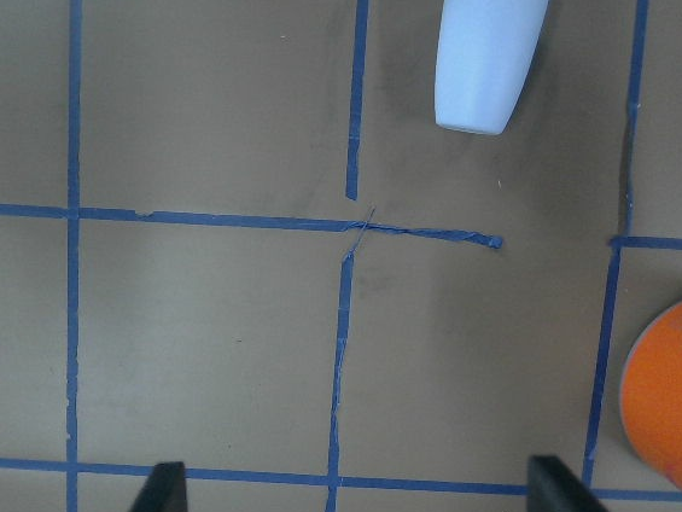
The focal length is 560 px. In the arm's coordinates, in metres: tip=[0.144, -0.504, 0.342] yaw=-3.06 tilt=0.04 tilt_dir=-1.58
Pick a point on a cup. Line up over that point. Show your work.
Cup: pixel (493, 19)
Where the gripper would land: (327, 310)
Gap right in the image ≈ 0.123 m
Gap up in the image ≈ 0.220 m
Image right, in the arm's axes = (cos(yaw), sin(yaw)) = (cos(-3.06), sin(-3.06)) = (-0.997, -0.082)
Image up, in the arm's axes = (-sin(yaw), cos(yaw)) = (0.082, -0.997)
Move = gap right × image right + gap up × image up = 0.123 × (-0.997, -0.082) + 0.220 × (0.082, -0.997) = (-0.105, -0.229) m
Target = tip + move = (0.144, -0.504) + (-0.105, -0.229) = (0.039, -0.733) m
Distance to move = √((-0.105)² + (-0.229)²) = 0.252 m
Lined up before the move (within 0.02 m)? 0.252 ≥ 0.02, so no
